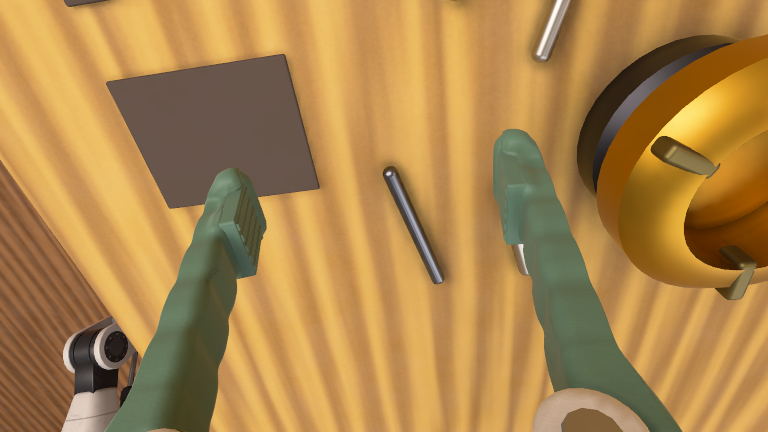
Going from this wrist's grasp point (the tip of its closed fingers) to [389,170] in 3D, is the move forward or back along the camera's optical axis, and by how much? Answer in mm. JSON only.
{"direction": "forward", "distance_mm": 92}

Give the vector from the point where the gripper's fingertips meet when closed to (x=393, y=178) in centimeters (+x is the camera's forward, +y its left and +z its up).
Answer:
(9.3, -1.1, 1.1)

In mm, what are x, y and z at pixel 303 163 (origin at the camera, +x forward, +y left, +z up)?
(271, 54, 35)

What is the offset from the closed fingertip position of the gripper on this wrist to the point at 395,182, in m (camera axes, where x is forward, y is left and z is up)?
(0.095, -0.012, 0.009)

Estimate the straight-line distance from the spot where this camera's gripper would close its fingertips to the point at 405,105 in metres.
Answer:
0.097

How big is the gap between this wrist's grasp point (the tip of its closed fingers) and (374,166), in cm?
10.2

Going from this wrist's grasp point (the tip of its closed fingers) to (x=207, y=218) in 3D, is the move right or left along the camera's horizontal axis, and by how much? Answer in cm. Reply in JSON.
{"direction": "left", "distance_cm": 6.0}

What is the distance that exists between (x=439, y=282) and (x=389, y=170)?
104 mm

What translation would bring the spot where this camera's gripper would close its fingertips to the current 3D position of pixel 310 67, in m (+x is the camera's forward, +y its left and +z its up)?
(0.065, 0.039, 0.074)

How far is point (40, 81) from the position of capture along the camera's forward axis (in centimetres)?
24.4

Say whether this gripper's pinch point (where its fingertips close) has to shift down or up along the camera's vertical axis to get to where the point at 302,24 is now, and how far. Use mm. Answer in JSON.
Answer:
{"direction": "up", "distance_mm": 94}

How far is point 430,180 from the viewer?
0.927 feet

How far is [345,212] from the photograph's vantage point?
29.6 centimetres

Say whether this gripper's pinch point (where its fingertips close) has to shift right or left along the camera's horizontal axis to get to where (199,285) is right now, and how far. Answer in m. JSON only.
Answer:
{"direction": "left", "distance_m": 0.049}

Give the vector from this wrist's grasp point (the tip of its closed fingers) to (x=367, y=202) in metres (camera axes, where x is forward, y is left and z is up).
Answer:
(0.115, 0.008, -0.004)

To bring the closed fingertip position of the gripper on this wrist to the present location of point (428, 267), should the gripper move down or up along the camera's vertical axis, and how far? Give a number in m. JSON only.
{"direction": "down", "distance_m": 0.053}

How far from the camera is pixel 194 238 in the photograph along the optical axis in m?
0.139

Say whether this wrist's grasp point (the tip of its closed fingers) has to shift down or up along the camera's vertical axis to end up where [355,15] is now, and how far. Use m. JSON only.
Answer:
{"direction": "up", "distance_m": 0.098}
